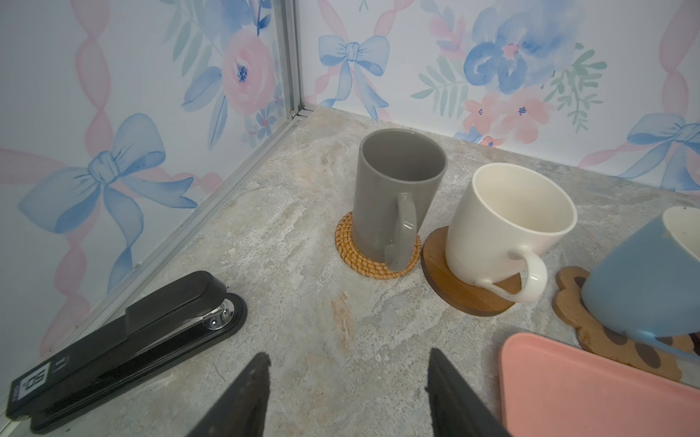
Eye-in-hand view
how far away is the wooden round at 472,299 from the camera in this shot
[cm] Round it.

25 centimeters.

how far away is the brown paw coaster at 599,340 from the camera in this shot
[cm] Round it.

24 centimeters.

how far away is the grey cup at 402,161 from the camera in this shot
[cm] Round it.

25 centimeters.

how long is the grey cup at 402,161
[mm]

130 millimeters.

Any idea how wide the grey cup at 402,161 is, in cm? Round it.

7 centimeters.

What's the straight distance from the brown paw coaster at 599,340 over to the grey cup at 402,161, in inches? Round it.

10 inches.

